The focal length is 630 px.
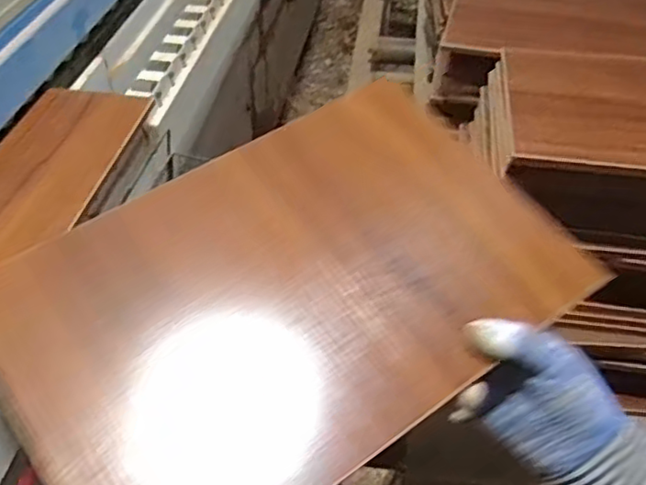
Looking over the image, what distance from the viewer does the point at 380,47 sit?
1.484 meters

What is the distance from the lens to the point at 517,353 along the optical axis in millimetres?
390

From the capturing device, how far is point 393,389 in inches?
15.04

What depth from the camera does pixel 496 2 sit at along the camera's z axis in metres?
1.091

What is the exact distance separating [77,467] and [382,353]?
0.622 ft

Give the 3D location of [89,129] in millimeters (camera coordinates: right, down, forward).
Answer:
(-244, -117, 654)

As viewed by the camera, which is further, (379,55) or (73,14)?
(379,55)

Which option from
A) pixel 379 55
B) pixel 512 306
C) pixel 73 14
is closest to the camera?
pixel 512 306

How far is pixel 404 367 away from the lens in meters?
0.390

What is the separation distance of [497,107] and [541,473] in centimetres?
39.3

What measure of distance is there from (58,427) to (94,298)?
83mm

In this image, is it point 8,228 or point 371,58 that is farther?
point 371,58

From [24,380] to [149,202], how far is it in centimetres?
14.4

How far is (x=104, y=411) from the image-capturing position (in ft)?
1.158

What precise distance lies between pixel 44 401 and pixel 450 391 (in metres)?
0.243

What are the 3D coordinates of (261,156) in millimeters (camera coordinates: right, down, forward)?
(-47, -63, 471)

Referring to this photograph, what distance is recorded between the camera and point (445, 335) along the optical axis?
15.99 inches

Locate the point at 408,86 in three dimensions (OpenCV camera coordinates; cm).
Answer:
(17.2, -31.3, 131.0)

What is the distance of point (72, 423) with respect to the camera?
0.347m

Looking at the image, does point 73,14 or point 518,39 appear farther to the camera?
point 518,39

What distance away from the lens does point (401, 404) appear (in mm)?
378

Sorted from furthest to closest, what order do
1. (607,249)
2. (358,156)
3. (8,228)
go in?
1. (607,249)
2. (8,228)
3. (358,156)

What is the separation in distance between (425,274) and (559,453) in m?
0.141
